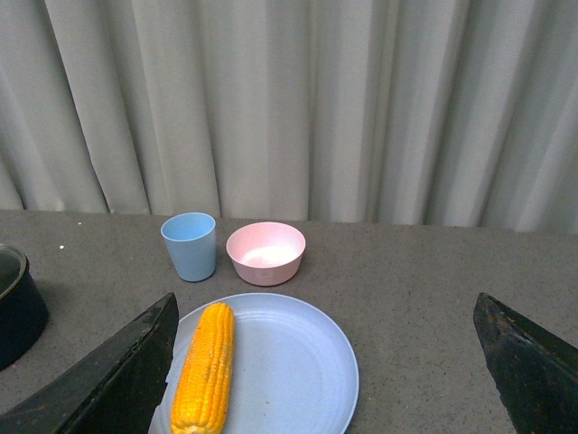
- Which object has the greater depth, pixel 87,39 or the plate at 289,371?
- Pixel 87,39
- Which object has the greater depth, pixel 303,390 or pixel 284,132?
- Pixel 284,132
- Which object has the greater depth, pixel 60,405 or pixel 493,344?
- Pixel 493,344
- Has pixel 232,87 got more than 1000 millimeters of space between it and the camera? (Y/N)
- N
- What is the direct line distance between pixel 115,254 and the plate at 289,371?
- 372 millimeters
- Estimate the distance between the camera and pixel 115,254.
- 598 millimeters
